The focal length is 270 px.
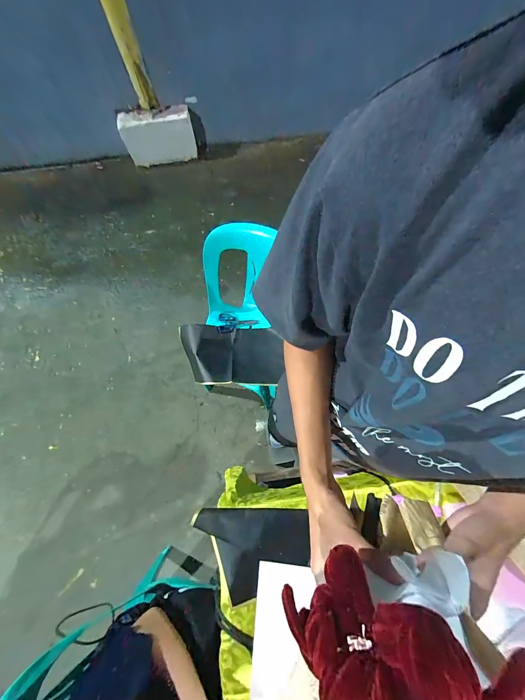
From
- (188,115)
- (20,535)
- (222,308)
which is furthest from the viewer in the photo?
(188,115)

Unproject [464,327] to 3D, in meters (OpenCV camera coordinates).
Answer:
(0.124, -0.014, 0.166)

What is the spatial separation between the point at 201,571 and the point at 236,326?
115.3cm

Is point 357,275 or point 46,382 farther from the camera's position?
point 46,382

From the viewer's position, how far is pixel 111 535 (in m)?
1.395

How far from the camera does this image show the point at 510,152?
0.400 feet

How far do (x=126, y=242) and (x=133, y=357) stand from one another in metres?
0.816

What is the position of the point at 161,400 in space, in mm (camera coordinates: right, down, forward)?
(-599, 300, 1619)

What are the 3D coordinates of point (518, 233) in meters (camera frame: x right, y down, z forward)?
(0.123, -0.056, 0.131)

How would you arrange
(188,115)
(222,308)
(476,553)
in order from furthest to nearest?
(188,115)
(222,308)
(476,553)

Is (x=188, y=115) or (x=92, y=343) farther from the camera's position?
(x=188, y=115)

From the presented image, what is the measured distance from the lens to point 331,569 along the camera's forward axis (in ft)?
0.862

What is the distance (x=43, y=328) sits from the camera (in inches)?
68.37

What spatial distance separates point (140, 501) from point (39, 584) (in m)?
0.657

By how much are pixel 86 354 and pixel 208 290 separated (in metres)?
1.106

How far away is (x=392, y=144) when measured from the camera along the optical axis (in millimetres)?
140

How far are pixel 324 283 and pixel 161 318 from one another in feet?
5.599

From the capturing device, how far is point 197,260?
2024mm

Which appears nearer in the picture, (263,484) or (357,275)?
(357,275)

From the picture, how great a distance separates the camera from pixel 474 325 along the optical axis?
0.162m

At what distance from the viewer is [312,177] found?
0.200 meters

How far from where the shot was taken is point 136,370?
1664 mm

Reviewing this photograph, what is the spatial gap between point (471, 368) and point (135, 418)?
1.708 meters
